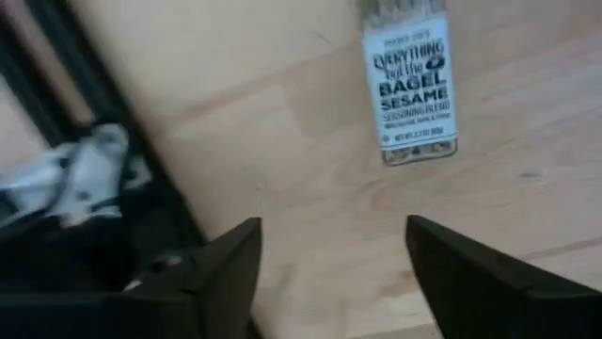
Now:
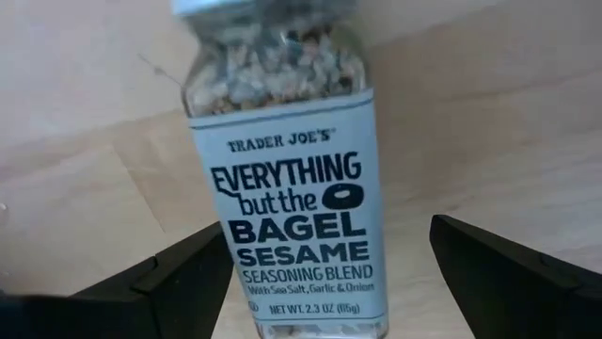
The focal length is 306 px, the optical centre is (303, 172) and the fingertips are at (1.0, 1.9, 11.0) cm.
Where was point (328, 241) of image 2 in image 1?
[427, 89]
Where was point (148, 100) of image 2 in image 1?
[310, 53]
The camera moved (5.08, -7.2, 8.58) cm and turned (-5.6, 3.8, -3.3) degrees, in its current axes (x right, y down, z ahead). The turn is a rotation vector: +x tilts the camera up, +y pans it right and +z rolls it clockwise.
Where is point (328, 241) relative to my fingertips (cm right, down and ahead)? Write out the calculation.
Same point in image 1: (427, 89)
Lens distortion: small
With the camera's turn undone = (427, 89) rotated by (5.6, -3.8, 3.3) degrees = (413, 65)
Shift in y = 65 − 241 = -176 px
Pixels from centre = 65 − 172 = -107 px
Depth = (focal length × move down − pixels from centre × move ahead) / shift = (306 × (-7.2) − (-107) × 8.58) / (-176) = (-2203.2 − (-918.06)) / (-176) = -1285.14 / (-176) = 7.3 cm
Right of the camera = (x − centre x) × depth / focal length = (328 − 303) × 7.3 / 306 = 0.6 cm
Down from the camera = (y − centre y) × depth / focal length = (241 − 172) × 7.3 / 306 = 1.6 cm
Offset = (right, down, depth) − fingertips = (0.6, 1.6, 7.3) − (1.0, 1.9, 11.0) = (-0.4, -0.3, -3.7) cm
If I closed now, would that point be between the fingertips? maybe
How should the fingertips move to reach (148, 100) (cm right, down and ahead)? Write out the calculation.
Same point in image 1: (310, 53)
Lens distortion: small
With the camera's turn undone = (310, 53) rotated by (5.6, -3.8, 3.3) degrees = (298, 17)
Shift in x = 298 − 148 = 150 px
Pixels from centre = 298 − 303 = -5 px
Depth = (focal length × move right − pixels from centre × move ahead) / shift = (306 × 5.08 − (-5) × 8.58) / 150 = (1554.48 − (-42.9)) / 150 = 1597.38 / 150 = 10.6 cm
Right of the camera = (x − centre x) × depth / focal length = (148 − 303) × 10.6 / 306 = -5.4 cm
Down from the camera = (y − centre y) × depth / focal length = (100 − 172) × 10.6 / 306 = -2.5 cm
Offset = (right, down, depth) − fingertips = (-5.4, -2.5, 10.6) − (1.0, 1.9, 11.0) = (-6.4, -4.4, -0.4) cm
If I closed now, would that point be between the fingertips? no
